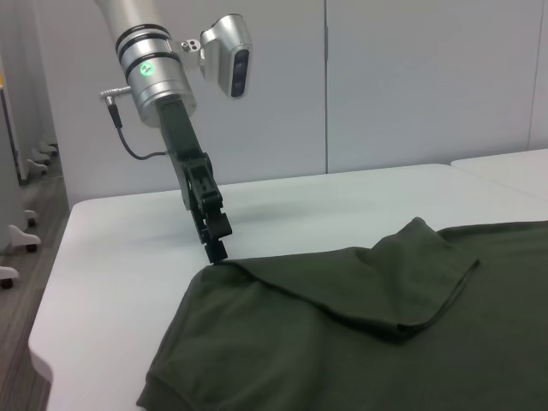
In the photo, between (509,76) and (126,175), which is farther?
(509,76)

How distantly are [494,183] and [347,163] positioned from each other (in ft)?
0.746

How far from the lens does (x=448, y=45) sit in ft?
2.775

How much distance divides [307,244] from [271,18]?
371 mm

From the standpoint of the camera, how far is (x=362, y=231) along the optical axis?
0.596 metres

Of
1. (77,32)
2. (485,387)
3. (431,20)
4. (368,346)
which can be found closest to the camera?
(485,387)

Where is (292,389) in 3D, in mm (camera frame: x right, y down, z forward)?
(8, 113, 323)

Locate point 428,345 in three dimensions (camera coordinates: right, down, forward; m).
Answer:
(0.106, 0.098, 0.369)

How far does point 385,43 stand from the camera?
0.816 m

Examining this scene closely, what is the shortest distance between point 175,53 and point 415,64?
1.498 feet

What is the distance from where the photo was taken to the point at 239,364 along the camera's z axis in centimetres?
35.5

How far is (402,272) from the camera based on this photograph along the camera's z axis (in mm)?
474

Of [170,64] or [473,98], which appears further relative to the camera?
[473,98]

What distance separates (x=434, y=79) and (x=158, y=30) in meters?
0.503

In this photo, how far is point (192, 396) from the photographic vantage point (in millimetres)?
326

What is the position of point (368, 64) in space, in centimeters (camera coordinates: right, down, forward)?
(14.1, -22.4, 81.8)

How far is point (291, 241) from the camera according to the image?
22.61 inches

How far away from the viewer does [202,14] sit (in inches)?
28.83

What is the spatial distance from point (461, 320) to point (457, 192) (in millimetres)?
363

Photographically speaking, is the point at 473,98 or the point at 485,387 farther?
the point at 473,98

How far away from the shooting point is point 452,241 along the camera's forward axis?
1.772 ft

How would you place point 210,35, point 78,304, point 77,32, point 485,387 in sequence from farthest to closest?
point 77,32
point 210,35
point 78,304
point 485,387

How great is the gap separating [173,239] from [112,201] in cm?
19.8
